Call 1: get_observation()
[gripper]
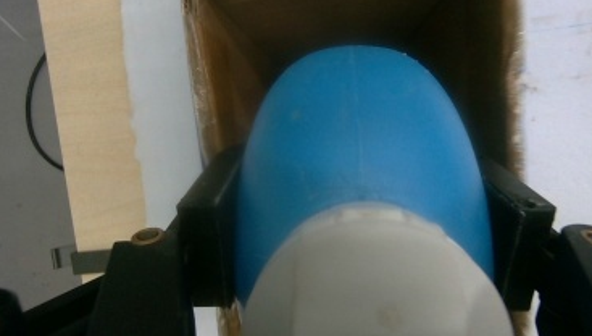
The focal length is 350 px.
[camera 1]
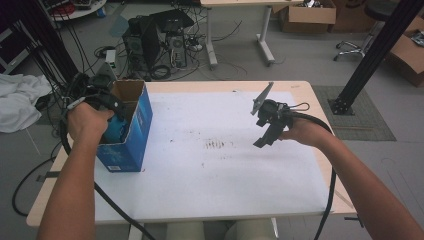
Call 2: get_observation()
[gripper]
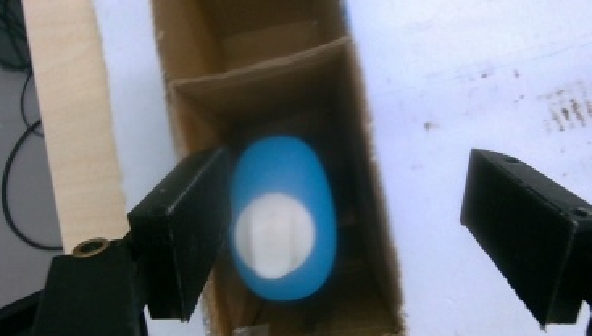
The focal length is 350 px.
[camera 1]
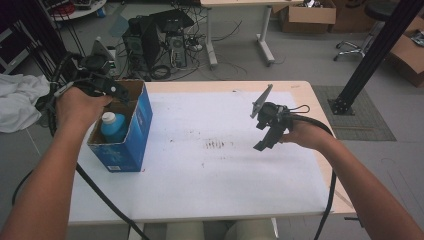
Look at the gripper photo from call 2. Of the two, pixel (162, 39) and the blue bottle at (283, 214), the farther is pixel (162, 39).
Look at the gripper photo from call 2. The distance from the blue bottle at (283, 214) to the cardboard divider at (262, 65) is 8cm.
